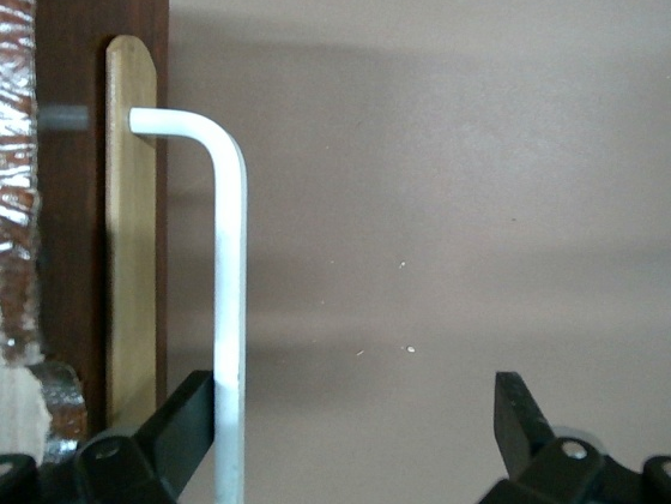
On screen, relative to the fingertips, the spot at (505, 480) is lower.
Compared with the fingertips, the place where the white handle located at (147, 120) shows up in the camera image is higher.
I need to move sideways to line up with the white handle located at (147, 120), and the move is 62 mm to the left.
